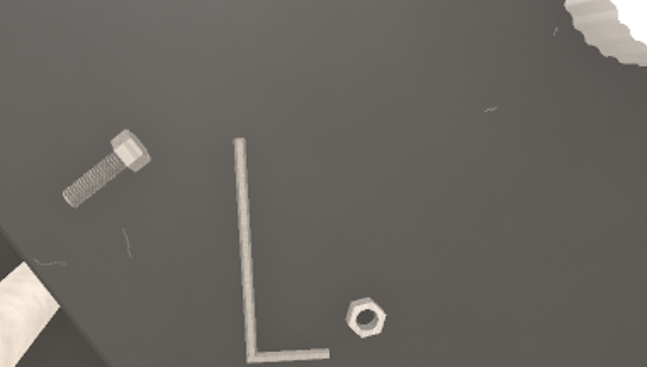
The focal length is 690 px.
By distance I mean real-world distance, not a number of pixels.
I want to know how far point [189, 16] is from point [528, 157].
10.1 cm
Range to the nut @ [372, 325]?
20.1 cm
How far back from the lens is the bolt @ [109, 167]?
18.1 cm
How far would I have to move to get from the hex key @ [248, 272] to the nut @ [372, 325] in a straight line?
3.9 cm
